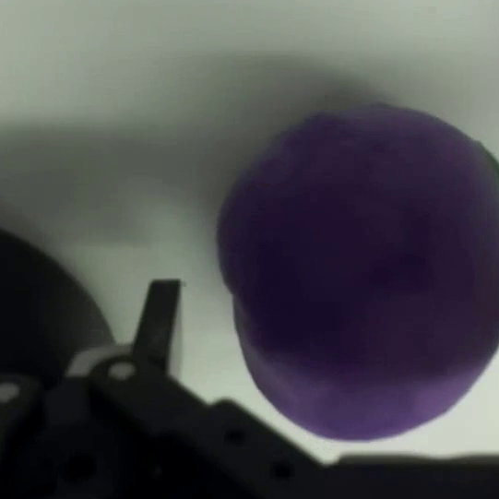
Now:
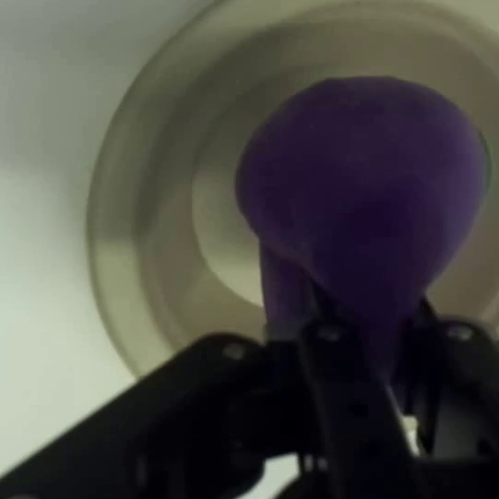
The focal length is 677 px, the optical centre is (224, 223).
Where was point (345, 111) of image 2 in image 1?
moved
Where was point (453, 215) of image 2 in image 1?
moved
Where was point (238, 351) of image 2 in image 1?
on the gripper
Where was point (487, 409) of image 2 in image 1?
on the gripper
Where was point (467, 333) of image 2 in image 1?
on the gripper
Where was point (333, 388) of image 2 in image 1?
on the gripper
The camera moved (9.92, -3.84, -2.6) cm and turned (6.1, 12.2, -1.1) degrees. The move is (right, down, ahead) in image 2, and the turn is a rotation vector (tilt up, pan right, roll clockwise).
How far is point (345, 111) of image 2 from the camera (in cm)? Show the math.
Same point in image 1: it moved, so can't triangulate
Depth by eye: about 15.8 cm
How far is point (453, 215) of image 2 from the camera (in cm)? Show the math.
Same point in image 1: it moved, so can't triangulate
Depth by eye: about 15.0 cm
